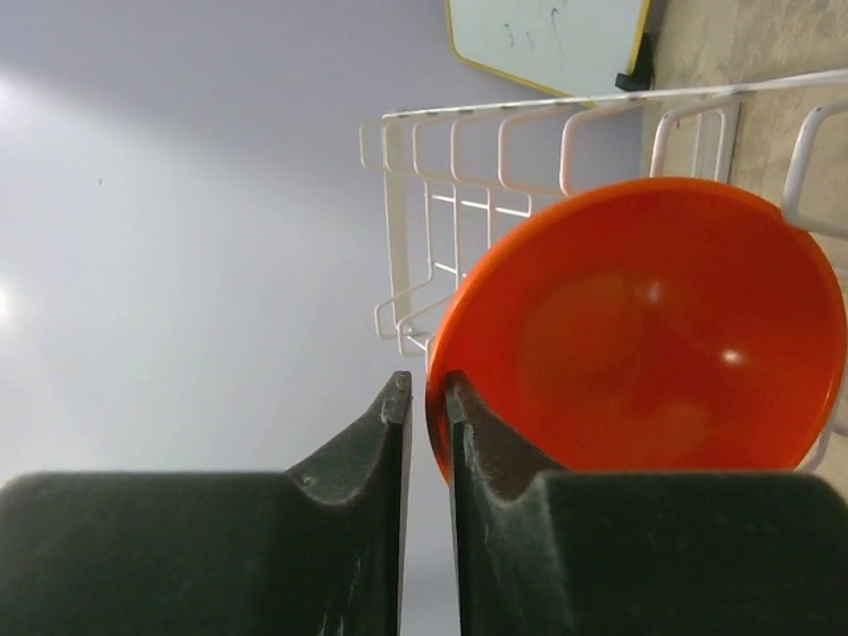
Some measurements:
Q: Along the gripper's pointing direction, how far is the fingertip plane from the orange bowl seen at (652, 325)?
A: Approximately 2.6 centimetres.
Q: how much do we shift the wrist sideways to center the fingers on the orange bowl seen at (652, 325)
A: 7.4 centimetres right.
